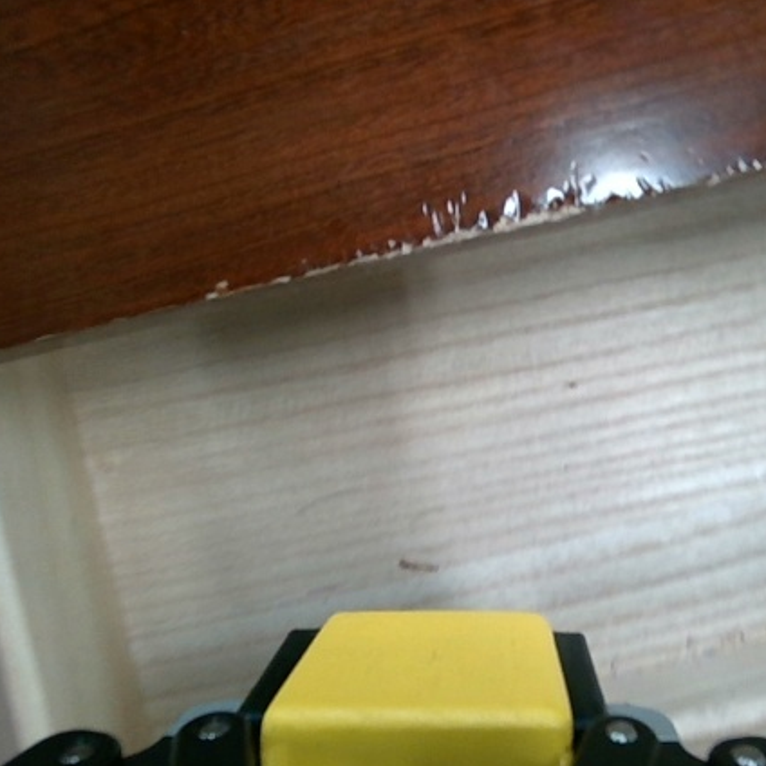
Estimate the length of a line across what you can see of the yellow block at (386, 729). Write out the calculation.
Physical span ≈ 4.9 cm
Endpoints: (262, 729), (571, 729)
Span in the image = 571 - 262 = 309 px
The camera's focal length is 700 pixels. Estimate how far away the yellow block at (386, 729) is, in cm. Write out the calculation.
Distance from the camera = focal length * physical span / span in the image = 700 * 4.9 / 309 = 11.1 cm
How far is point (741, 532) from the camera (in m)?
0.26
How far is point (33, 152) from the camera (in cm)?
17.6
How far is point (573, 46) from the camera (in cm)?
17.4
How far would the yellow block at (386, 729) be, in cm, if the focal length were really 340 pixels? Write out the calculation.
Distance from the camera = focal length * physical span / span in the image = 340 * 4.9 / 309 = 5.4 cm
